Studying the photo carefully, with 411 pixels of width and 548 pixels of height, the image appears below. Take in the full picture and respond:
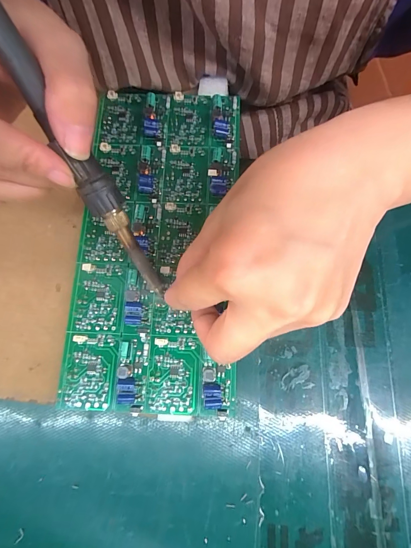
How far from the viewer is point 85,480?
7.13 inches

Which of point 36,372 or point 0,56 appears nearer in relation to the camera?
point 0,56

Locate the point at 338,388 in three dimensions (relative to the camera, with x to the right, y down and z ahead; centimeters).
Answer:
(8.6, 7.4, 19.0)

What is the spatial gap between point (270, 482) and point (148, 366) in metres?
0.102

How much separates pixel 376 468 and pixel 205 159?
0.753 feet

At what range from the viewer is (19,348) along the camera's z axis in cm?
19.9

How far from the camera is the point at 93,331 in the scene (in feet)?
0.617

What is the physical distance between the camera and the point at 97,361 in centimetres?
18.3

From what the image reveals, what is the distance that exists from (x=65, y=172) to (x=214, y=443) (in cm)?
17.5

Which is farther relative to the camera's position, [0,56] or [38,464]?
[38,464]

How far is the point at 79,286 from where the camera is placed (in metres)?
0.195

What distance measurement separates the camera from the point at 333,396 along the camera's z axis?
189 millimetres

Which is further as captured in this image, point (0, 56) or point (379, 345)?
point (379, 345)

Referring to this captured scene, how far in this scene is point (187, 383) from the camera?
17.9cm

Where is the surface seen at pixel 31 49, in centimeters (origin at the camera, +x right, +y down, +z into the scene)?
(-7.5, -9.7, 12.7)

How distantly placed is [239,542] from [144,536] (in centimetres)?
5.6

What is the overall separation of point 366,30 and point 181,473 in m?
0.318

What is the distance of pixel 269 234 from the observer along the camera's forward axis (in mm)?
110

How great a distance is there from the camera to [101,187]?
15.0cm

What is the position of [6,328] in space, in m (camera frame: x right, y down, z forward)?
(-0.137, 0.037, 0.202)

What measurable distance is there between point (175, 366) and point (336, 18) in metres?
0.243
